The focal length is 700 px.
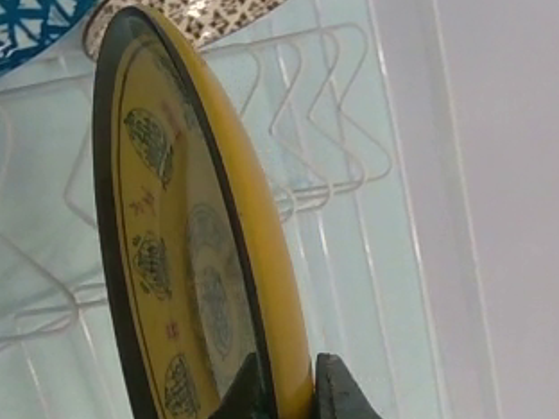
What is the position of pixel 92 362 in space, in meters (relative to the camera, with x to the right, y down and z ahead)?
(-0.092, 0.075, 0.341)

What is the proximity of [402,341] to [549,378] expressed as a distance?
11.3 centimetres

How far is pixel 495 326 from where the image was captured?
52.3 centimetres

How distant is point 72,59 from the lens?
34.3cm

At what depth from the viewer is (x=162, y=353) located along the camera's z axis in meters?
0.204

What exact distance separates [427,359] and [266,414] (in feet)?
1.536

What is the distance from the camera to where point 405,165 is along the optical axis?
20.91 inches

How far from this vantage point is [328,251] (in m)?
0.470

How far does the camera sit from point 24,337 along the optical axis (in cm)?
31.3

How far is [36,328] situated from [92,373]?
0.037 m

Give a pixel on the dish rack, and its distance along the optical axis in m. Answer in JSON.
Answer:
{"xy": [366, 213], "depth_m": 0.500}

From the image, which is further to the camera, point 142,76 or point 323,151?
point 323,151

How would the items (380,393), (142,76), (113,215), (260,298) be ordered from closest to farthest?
(260,298) → (142,76) → (113,215) → (380,393)

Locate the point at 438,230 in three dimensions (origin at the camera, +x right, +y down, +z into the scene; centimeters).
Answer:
(12.0, 1.6, 53.1)

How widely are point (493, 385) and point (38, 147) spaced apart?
0.390m

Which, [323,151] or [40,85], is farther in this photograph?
[323,151]

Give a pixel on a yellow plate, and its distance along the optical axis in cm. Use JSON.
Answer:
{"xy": [190, 247], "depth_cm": 18.0}

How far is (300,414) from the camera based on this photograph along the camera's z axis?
109mm

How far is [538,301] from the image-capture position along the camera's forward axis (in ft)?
1.617
